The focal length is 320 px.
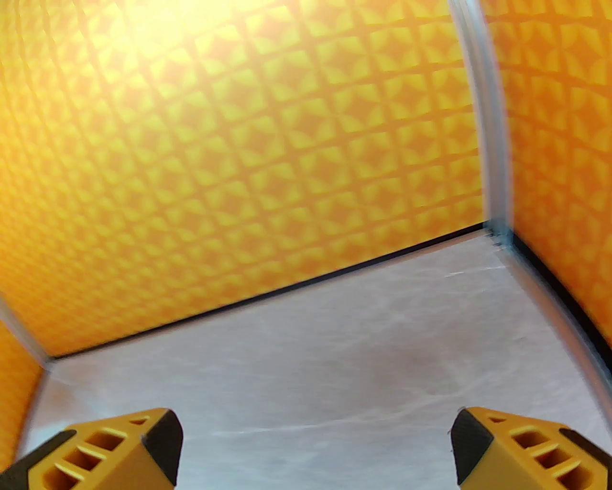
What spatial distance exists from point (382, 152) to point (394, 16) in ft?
0.71

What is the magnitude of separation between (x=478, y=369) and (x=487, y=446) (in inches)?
11.66

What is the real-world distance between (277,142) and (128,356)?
494mm

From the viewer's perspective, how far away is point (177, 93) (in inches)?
14.80

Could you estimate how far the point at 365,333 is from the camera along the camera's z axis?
41.9cm

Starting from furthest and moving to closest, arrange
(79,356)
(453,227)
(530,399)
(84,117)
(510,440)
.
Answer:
1. (79,356)
2. (453,227)
3. (84,117)
4. (530,399)
5. (510,440)

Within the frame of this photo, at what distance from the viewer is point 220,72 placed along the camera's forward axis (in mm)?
367

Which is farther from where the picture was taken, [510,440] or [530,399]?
[530,399]

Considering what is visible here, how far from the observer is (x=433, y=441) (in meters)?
0.27

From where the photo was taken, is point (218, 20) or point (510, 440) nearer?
point (510, 440)

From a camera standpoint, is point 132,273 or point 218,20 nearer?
point 218,20

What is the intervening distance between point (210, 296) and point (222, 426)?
26.1 cm

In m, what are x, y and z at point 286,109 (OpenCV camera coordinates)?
(-0.031, -0.211, 0.405)

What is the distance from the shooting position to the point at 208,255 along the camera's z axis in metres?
0.52

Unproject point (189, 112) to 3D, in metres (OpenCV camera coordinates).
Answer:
(-0.170, -0.213, 0.394)

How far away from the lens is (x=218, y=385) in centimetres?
42.7

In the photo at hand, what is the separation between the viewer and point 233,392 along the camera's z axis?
16.14 inches

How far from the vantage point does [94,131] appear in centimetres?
38.4

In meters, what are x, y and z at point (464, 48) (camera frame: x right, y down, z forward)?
(0.233, -0.320, 0.349)

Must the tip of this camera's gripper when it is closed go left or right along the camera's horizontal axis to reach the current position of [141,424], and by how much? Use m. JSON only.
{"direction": "left", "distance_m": 0.049}

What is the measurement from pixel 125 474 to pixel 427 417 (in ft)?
1.04

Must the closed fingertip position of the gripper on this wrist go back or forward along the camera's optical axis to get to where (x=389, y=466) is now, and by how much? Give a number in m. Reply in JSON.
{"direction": "forward", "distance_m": 0.176}

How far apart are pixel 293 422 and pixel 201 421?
0.14 m

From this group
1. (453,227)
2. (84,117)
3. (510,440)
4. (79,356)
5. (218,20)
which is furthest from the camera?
(79,356)

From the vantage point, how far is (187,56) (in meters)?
0.35

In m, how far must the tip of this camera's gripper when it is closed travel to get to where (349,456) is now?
0.26

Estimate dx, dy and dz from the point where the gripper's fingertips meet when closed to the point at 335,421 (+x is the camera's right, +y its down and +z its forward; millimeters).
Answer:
(28, 132, 241)
